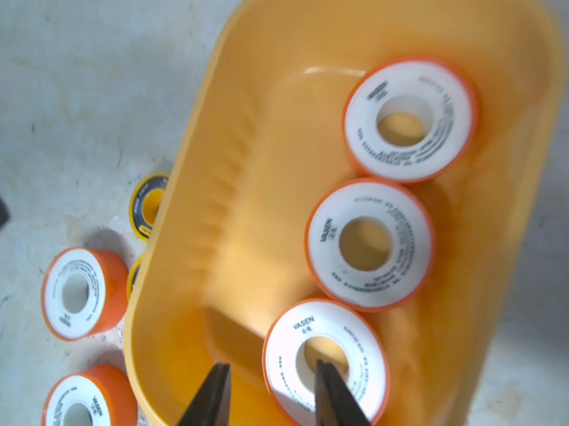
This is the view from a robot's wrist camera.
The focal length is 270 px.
1. Determine the vertical component, in the gripper camera image, of the white VASEN tape roll at (x=418, y=87)'s offset from the gripper's pointing line. [m]
Up: 0.084 meters
2. What's the remaining forward stroke to the white VASEN tape roll at (x=418, y=87) (m)?
0.109 meters
3. am i left of the white VASEN tape roll at (x=418, y=87)
Yes
